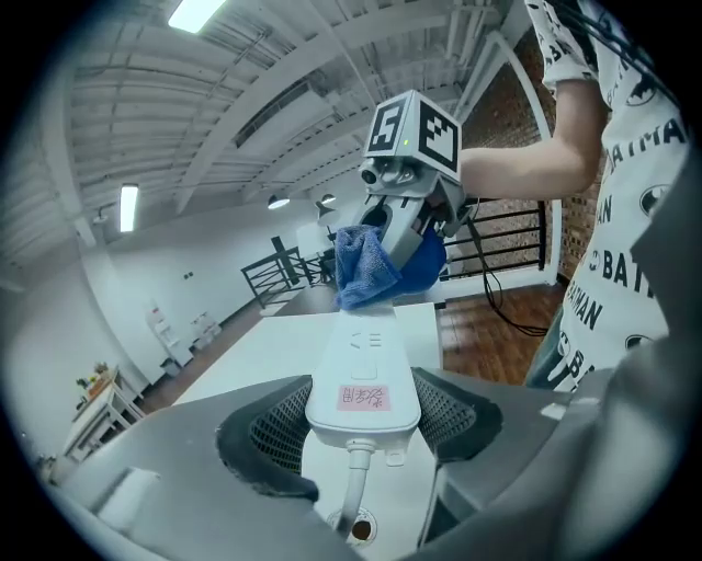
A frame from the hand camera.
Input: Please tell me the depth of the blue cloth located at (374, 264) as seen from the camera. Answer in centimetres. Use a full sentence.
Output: Judging by eye, the blue cloth located at (374, 264) is 14.2 centimetres from the camera.
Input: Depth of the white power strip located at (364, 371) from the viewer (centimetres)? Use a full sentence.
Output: The image puts the white power strip located at (364, 371) at a depth of 10.2 centimetres.
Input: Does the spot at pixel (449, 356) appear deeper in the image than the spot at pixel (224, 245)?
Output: No.
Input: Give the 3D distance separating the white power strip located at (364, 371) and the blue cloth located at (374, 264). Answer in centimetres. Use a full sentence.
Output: The white power strip located at (364, 371) and the blue cloth located at (374, 264) are 8.6 centimetres apart.
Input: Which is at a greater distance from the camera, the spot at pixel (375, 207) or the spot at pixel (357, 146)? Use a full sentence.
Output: Between the spot at pixel (375, 207) and the spot at pixel (357, 146), the greater distance from the camera belongs to the spot at pixel (357, 146).
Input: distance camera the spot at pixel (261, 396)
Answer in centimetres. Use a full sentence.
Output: The spot at pixel (261, 396) has a depth from the camera of 6.5 centimetres.
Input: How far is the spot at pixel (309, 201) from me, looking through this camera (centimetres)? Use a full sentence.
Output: The distance between the lens and the spot at pixel (309, 201) is 518.1 centimetres.
